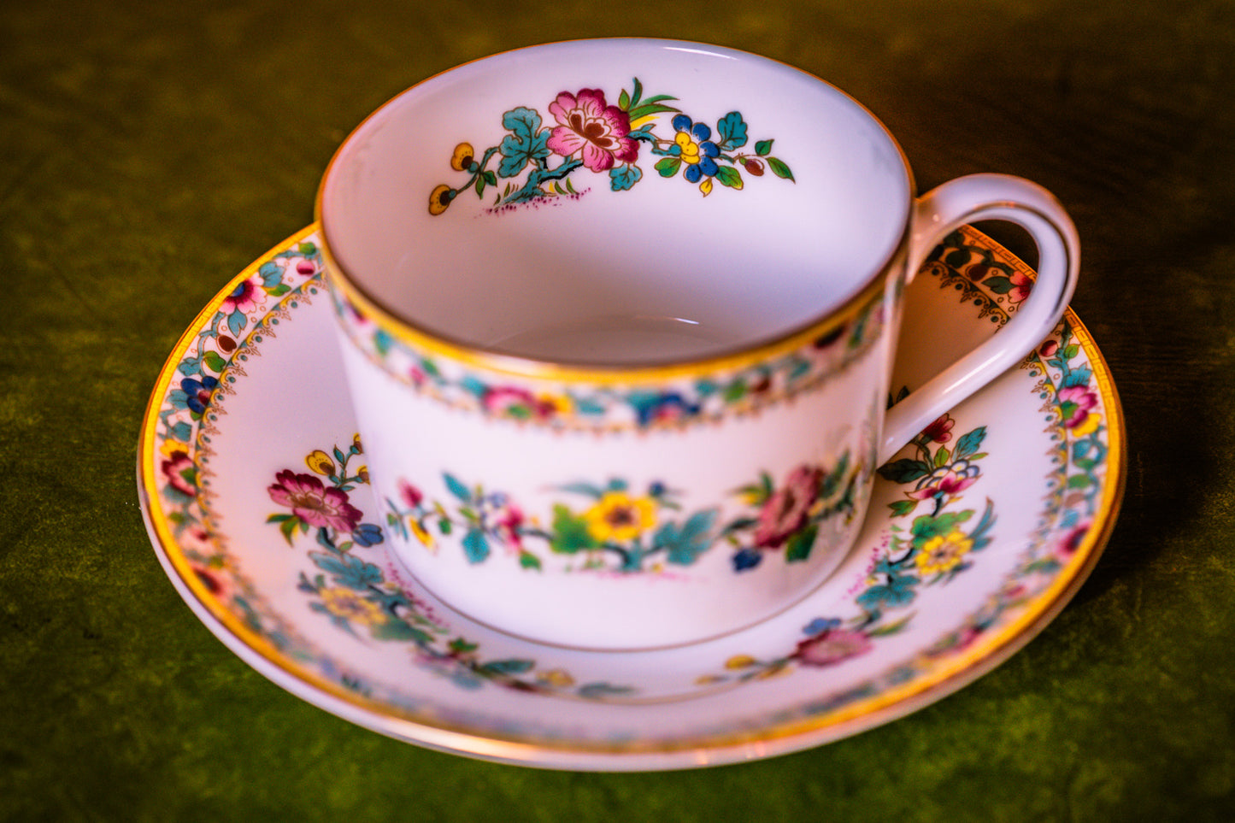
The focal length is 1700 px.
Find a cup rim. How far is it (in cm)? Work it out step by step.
Location: (600, 368)
Opposite edges: (329, 274), (907, 249)
Size in the image = √((907 − 329)² + (274 − 249)²) = 579 px
Real size ≈ 7.3 cm
Depth = focal length × real size / size in the image = 1700 × 7.3 / 579 = 21.4 cm
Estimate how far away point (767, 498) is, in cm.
22.9
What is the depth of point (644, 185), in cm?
29.2
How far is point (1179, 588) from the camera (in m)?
0.262
